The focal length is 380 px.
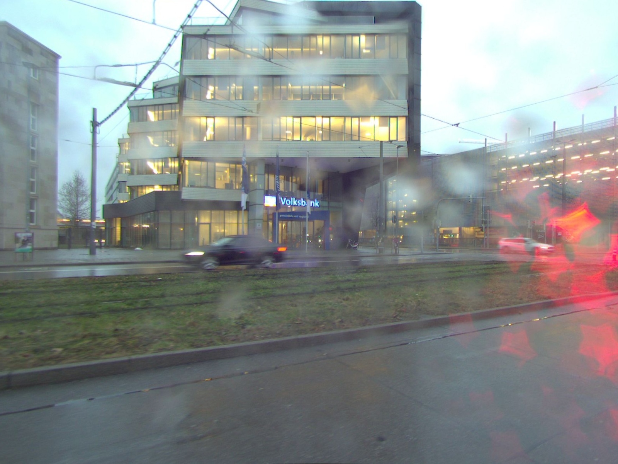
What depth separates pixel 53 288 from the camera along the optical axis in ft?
30.8

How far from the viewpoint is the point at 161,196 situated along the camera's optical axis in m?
38.2

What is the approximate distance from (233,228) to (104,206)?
1029 inches

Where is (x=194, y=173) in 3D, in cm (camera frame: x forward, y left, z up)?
(3642, 1085, 537)

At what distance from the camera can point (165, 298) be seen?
26.4 ft

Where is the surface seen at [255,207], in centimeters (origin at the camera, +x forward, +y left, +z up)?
(3615, 500, 218)

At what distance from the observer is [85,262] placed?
16.9 meters

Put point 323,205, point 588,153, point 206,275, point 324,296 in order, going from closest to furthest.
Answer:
point 324,296, point 206,275, point 323,205, point 588,153

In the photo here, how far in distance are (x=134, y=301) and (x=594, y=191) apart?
286 ft

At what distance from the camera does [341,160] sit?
3784 centimetres

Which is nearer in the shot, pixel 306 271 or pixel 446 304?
pixel 446 304

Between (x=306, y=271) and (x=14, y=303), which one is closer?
(x=14, y=303)

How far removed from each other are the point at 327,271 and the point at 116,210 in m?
46.8

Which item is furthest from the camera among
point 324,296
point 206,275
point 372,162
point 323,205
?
point 323,205

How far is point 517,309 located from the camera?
7464mm

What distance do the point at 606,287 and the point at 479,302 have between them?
5.16 m

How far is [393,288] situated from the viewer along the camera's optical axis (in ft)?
31.3

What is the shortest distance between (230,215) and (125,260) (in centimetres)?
2091

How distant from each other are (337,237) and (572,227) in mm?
59150

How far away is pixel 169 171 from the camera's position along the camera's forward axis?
53.7m

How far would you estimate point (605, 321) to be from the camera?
6.59m

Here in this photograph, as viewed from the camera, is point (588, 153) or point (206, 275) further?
point (588, 153)

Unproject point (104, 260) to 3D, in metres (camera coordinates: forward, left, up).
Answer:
(17.52, 9.27, -1.26)
